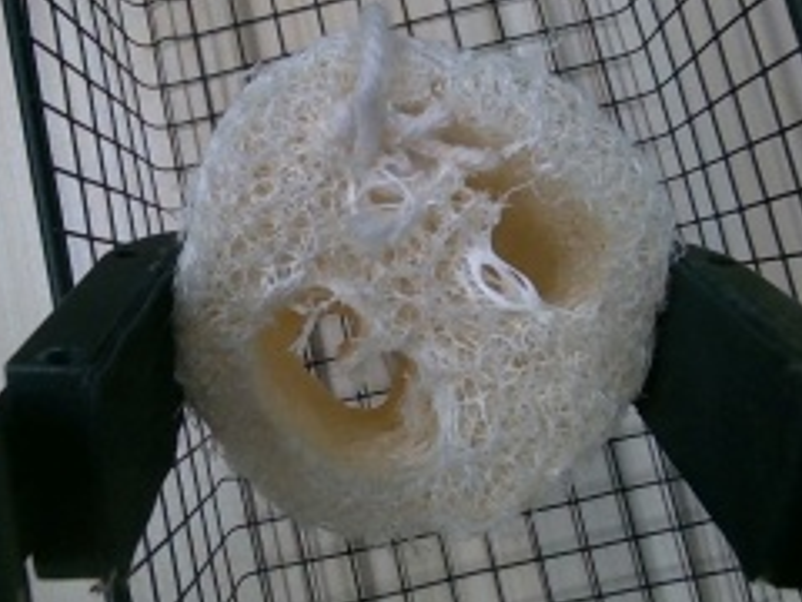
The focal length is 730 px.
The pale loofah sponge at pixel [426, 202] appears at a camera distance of 7.0 centimeters.
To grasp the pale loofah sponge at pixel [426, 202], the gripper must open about 4.9 centimeters.
